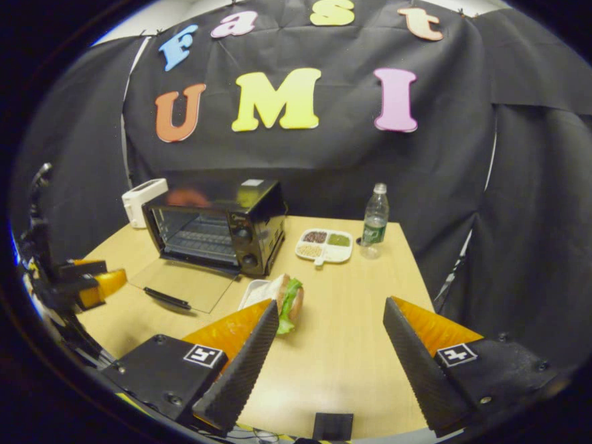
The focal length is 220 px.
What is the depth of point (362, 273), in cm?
52.1
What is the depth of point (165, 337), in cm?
6.7
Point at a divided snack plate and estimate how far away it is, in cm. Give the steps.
Location: (313, 248)
Opposite edges: (296, 245), (351, 249)
Size in the image = √((351 − 296)² + (249 − 245)²) = 55 px
True size ≈ 16.0 cm
Distance = focal length × true size / size in the image = 220 × 16.0 / 55 = 64.0 cm
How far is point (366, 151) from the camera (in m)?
0.72
